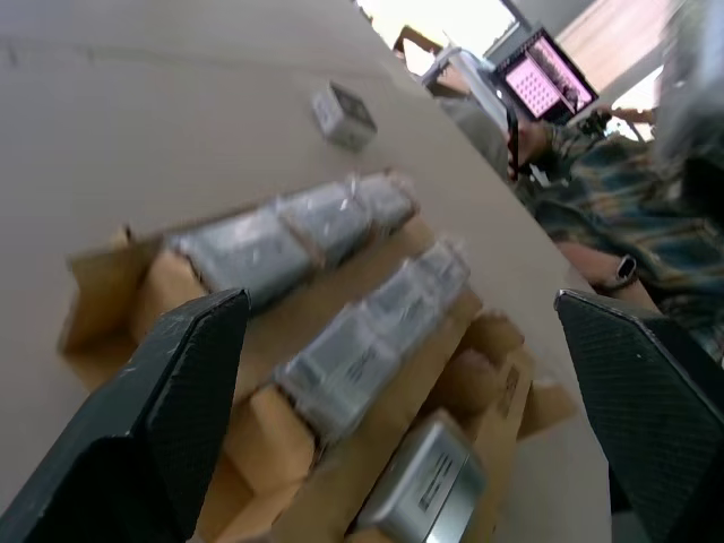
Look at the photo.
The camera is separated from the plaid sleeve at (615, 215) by 89.2 cm.
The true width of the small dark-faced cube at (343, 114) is 5.7 cm.
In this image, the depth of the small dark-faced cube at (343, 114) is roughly 33.6 cm.
